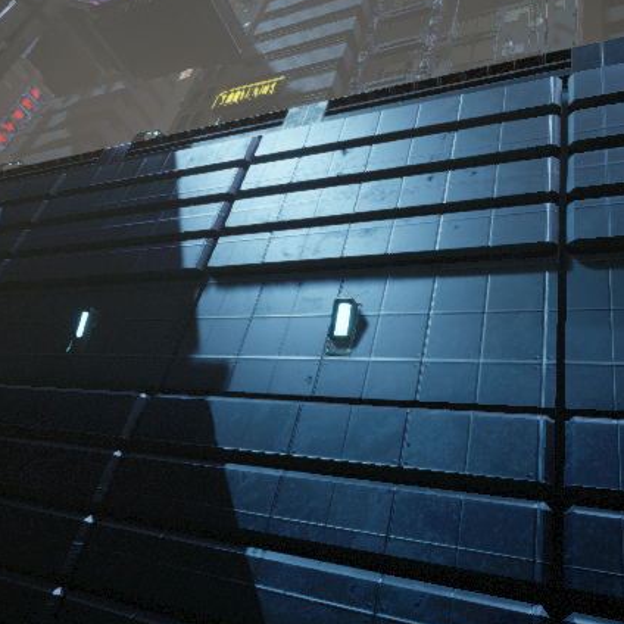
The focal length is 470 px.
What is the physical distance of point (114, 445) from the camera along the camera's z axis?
300 inches

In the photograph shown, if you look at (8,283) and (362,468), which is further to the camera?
(8,283)

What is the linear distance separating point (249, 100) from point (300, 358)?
97.1ft

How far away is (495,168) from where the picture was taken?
7109mm

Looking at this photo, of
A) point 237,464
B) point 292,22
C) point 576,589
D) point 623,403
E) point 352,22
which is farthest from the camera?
point 292,22

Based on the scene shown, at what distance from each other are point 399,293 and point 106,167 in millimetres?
9172

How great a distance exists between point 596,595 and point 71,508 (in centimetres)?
707

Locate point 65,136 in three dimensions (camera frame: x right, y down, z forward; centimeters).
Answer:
(-2239, -1600, 4875)

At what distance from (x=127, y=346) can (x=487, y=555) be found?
22.9 feet

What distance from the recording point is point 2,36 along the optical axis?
41.1 meters

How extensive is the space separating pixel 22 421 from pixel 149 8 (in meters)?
39.1

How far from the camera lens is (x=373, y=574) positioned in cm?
472

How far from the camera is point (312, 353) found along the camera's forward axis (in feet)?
22.8

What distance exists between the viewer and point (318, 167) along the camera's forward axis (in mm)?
9039

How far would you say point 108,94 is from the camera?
50822mm

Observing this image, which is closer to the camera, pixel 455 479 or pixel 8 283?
pixel 455 479

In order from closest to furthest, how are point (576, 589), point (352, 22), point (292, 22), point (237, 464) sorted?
point (576, 589)
point (237, 464)
point (352, 22)
point (292, 22)

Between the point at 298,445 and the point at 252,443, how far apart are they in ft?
2.26

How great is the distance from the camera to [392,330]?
6548mm

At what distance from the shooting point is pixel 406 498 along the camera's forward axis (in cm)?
495

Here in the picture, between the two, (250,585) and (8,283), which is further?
(8,283)

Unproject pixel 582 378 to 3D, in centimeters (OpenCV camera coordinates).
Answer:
(310, 77, 501)

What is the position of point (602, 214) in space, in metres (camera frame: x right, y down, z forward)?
(3.80, -1.28, 5.84)
